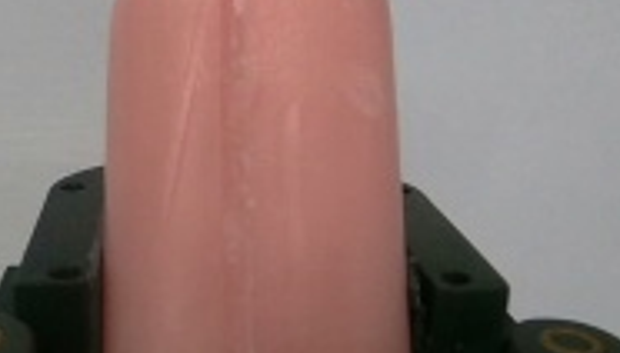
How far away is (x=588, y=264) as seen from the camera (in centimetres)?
17.9

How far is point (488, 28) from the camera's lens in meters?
0.194

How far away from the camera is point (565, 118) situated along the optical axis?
0.625 feet

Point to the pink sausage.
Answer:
(251, 298)

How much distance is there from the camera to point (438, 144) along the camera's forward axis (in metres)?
0.181

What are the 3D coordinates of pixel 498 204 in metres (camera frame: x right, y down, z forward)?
(0.043, 0.007, 0.179)

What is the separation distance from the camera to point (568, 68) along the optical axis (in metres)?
0.195

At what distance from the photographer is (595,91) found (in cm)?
19.5

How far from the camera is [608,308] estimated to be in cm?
17.7

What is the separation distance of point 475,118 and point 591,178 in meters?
0.031

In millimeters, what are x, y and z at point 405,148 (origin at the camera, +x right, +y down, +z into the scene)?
(21, -6, 179)

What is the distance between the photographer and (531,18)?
19.7 centimetres
